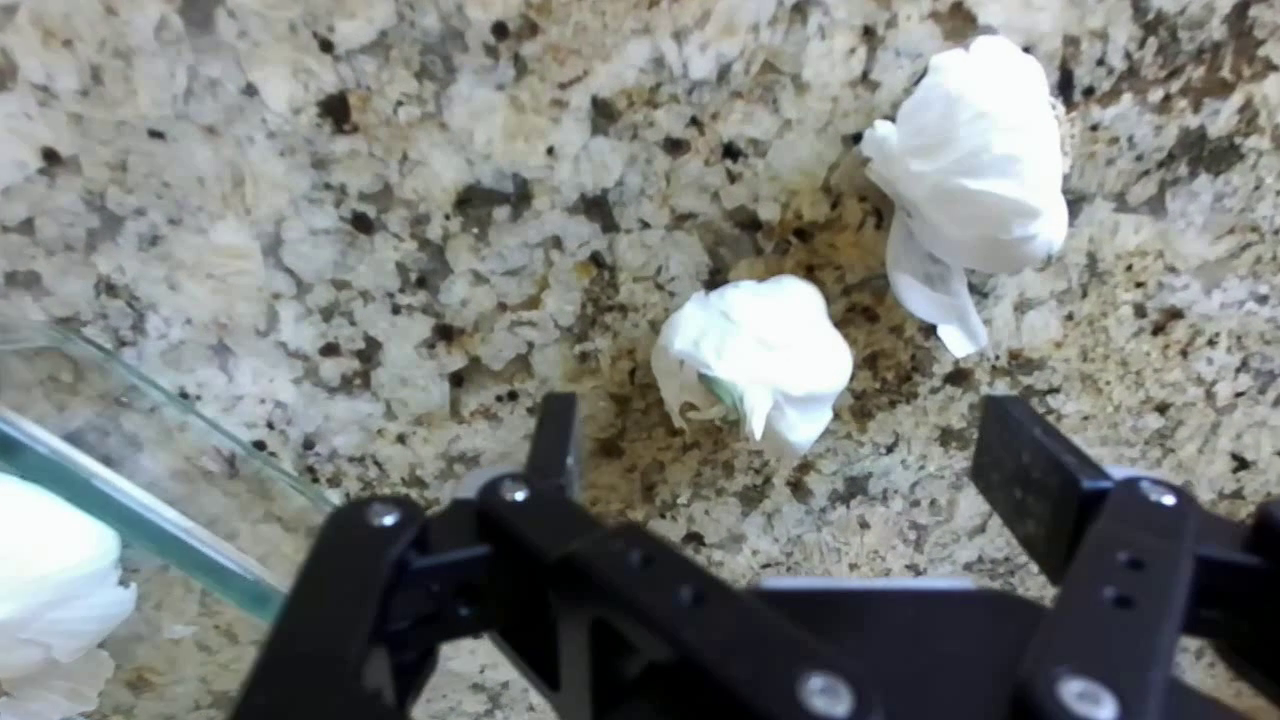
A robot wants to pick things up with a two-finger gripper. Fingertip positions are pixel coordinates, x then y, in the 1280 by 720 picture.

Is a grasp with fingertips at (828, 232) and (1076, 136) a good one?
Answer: Yes

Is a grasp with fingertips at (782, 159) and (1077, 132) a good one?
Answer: Yes

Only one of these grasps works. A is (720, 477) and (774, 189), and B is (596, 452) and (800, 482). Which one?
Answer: A

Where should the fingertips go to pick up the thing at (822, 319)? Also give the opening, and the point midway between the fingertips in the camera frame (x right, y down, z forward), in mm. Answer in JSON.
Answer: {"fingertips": [[626, 400], [860, 287]], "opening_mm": 71, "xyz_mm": [26, -5, 203]}

